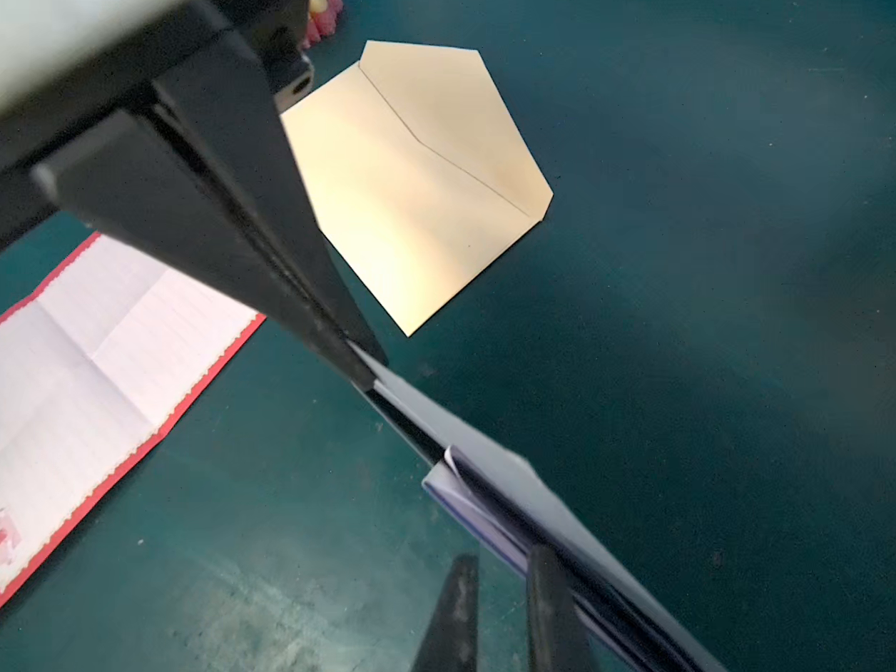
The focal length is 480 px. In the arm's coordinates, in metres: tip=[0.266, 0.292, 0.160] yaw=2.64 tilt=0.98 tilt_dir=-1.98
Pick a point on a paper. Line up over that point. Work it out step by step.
Paper: pixel (74, 382)
Where the gripper would land: (489, 585)
Gap right in the picture: about -0.287 m
Gap up in the picture: about 0.107 m
Picture right, in the arm's axes = (cos(yaw), sin(yaw)) = (cos(2.64), sin(2.64)) = (-0.877, 0.481)
Picture up, in the arm's axes = (-sin(yaw), cos(yaw)) = (-0.481, -0.877)
Move = gap right * picture right + gap up * picture up = -0.287 * (-0.877, 0.481) + 0.107 * (-0.481, -0.877) = (0.200, -0.232) m
Goal = tip + move = (0.266, 0.292) + (0.200, -0.232) = (0.466, 0.060) m
Distance to move = sqrt(0.200^2 + (-0.232)^2) = 0.306 m
Lined up already (within 0.02 m)? 0.306 >= 0.02, so no
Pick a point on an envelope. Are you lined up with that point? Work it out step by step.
Envelope: pixel (426, 186)
Where the gripper would land: (489, 585)
Gap right in the picture: about -0.065 m
Gap up in the picture: about 0.232 m
Picture right, in the arm's axes = (cos(yaw), sin(yaw)) = (cos(2.64), sin(2.64)) = (-0.877, 0.481)
Picture up, in the arm's axes = (-sin(yaw), cos(yaw)) = (-0.481, -0.877)
Move = gap right * picture right + gap up * picture up = -0.065 * (-0.877, 0.481) + 0.232 * (-0.481, -0.877) = (-0.055, -0.235) m
Goal = tip + move = (0.266, 0.292) + (-0.055, -0.235) = (0.211, 0.057) m
Distance to move = sqrt((-0.055)^2 + (-0.235)^2) = 0.241 m
Lined up (within 0.02 m)? 0.241 >= 0.02, so no
